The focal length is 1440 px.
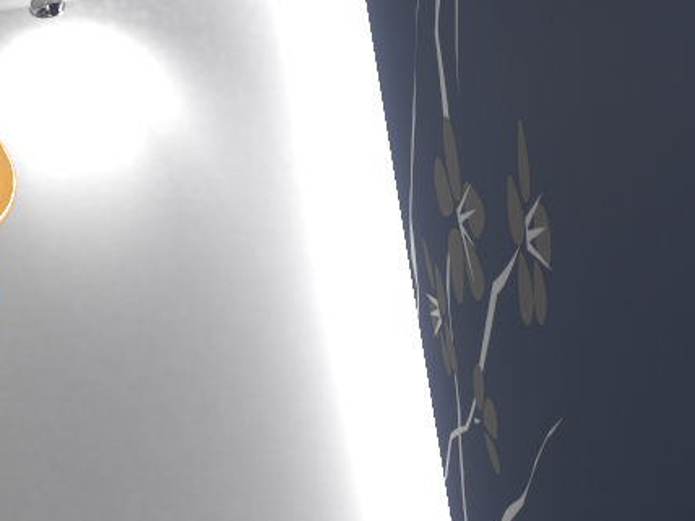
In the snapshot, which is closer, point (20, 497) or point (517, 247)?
point (517, 247)

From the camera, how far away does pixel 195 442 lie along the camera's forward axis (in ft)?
21.3

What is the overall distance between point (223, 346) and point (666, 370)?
12.0 feet

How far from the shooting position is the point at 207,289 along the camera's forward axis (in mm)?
6558

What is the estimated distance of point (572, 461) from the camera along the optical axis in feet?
13.2

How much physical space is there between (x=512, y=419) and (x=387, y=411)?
193cm

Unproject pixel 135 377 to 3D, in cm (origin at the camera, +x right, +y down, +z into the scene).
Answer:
(-96, 53, 649)

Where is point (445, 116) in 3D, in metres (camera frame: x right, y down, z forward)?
(0.34, -0.50, 5.06)

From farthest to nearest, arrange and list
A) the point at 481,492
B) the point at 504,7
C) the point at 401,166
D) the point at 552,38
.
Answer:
the point at 401,166 → the point at 481,492 → the point at 504,7 → the point at 552,38

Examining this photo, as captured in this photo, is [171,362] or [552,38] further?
[171,362]

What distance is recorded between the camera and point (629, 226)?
3.22 meters

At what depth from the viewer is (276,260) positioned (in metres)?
6.61

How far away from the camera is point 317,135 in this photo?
6670 mm

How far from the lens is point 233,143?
663 cm

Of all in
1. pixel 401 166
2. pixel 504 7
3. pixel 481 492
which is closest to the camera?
pixel 504 7

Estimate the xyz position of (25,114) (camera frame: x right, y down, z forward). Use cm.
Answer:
(-144, -65, 654)

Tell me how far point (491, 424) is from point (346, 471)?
1.62m

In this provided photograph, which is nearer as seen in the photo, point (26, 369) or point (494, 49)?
point (494, 49)

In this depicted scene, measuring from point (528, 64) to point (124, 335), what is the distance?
3.14 metres

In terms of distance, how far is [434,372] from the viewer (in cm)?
612

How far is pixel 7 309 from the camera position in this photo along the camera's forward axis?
6.46 m

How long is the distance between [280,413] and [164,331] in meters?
0.64

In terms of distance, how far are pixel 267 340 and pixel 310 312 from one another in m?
0.24
